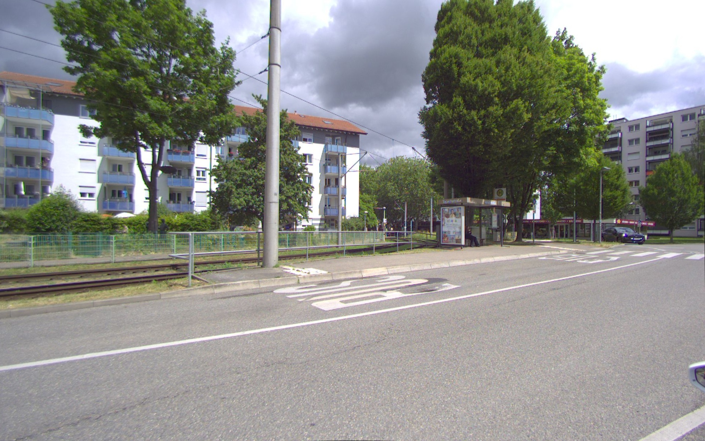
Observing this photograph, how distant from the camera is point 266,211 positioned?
9.94 metres

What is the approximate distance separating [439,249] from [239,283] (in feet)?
32.1

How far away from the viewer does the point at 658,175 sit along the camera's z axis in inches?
1733

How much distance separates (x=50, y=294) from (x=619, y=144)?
9410 cm

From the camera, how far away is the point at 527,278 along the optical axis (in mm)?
9233

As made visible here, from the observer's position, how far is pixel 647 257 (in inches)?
588

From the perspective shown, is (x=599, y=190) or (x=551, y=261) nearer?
(x=551, y=261)

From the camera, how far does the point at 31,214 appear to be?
958 inches

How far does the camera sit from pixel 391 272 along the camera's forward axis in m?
10.0

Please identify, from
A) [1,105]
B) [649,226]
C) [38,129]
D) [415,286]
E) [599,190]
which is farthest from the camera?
[649,226]

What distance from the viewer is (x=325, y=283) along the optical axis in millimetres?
8270

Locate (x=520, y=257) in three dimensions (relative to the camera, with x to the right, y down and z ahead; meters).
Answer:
(6.75, 1.34, 14.74)

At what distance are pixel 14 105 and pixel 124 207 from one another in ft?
40.9

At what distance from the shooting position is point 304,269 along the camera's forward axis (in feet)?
29.6

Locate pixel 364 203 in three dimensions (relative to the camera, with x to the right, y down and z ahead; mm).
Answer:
(1535, -3213, 60945)

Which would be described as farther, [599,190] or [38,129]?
[38,129]

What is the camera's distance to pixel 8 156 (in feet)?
115

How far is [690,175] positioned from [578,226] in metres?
26.2

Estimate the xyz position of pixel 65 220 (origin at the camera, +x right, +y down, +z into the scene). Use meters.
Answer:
(-20.16, -0.19, 25.16)

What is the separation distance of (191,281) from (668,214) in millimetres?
55445

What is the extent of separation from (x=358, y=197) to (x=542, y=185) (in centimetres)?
3398

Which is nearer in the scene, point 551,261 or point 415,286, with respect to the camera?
point 415,286

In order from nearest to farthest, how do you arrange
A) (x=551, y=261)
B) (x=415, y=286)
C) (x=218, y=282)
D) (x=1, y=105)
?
(x=218, y=282) → (x=415, y=286) → (x=551, y=261) → (x=1, y=105)
